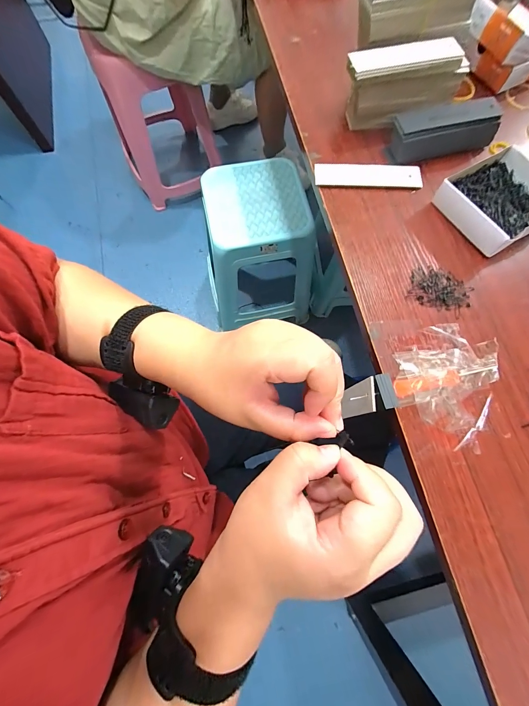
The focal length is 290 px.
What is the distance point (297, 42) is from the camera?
444mm

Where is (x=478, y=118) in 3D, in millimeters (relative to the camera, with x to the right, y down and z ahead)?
(254, -278, 340)

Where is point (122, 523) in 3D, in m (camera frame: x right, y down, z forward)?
(-0.099, 0.119, 0.201)

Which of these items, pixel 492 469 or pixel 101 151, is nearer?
pixel 492 469

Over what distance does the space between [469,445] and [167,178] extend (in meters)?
1.503

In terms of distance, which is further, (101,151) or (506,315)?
(101,151)

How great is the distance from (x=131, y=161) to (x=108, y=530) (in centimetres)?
138.4

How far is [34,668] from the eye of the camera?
0.132 metres

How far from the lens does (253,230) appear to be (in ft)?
2.171

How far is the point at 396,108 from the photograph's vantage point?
0.361 meters

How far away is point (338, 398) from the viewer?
17.5 cm

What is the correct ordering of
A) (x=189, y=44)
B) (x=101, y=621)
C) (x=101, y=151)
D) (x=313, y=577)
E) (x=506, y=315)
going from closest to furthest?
(x=313, y=577) → (x=101, y=621) → (x=506, y=315) → (x=189, y=44) → (x=101, y=151)

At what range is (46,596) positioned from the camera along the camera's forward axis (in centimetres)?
14.1

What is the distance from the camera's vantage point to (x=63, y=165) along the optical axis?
1.360 meters

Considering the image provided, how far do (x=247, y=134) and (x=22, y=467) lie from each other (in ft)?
5.553

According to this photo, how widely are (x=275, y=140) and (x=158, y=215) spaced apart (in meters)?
0.574

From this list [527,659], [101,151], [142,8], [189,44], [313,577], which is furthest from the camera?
[101,151]

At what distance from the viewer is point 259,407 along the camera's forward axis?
178mm

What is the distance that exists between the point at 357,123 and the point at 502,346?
32.8cm

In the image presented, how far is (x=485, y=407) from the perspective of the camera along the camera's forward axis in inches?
10.62

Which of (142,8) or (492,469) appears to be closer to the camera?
(492,469)

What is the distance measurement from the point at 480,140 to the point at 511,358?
0.917 ft

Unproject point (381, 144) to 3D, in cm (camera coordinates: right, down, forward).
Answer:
(15.2, -26.9, 37.2)
